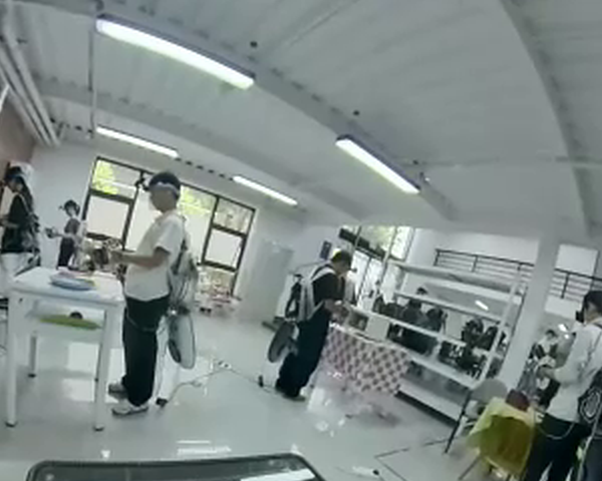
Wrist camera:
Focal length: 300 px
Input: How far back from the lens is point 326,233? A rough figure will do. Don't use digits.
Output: Five hundred forty-three centimetres
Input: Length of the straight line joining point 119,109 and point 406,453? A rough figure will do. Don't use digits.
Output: Four hundred ninety-six centimetres
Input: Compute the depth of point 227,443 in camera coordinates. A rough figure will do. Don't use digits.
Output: One hundred fifty-two centimetres
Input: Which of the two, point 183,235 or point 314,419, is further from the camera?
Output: Point 314,419
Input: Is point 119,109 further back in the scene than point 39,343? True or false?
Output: True
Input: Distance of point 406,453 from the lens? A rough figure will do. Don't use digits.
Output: One hundred ninety-eight centimetres
